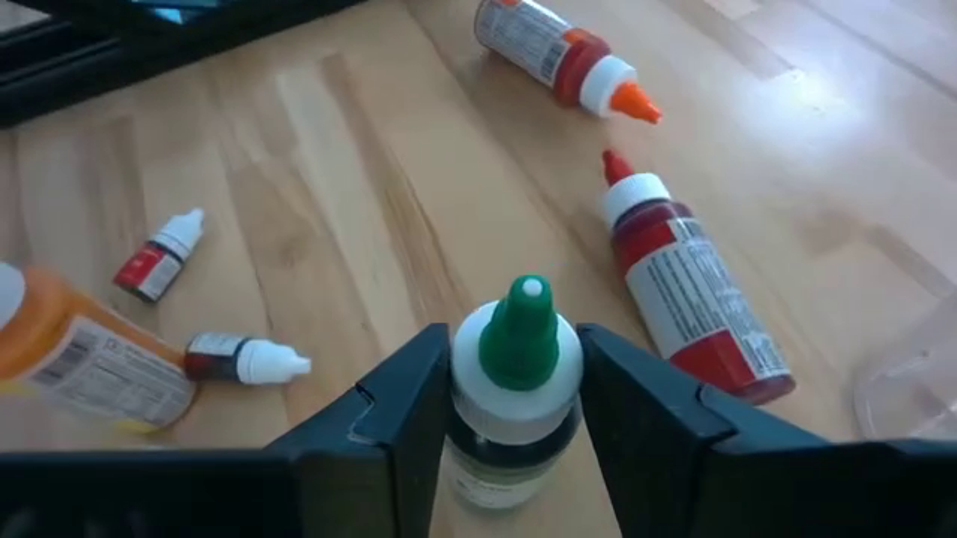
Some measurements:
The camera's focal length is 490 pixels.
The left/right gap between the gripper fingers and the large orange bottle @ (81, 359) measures 5 in to the left.
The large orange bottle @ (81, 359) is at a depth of 6 in.
